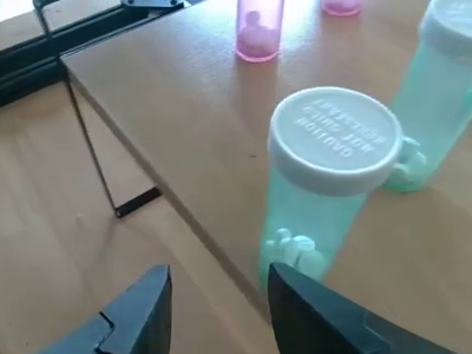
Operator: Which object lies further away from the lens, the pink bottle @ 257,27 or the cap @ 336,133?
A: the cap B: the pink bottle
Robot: B
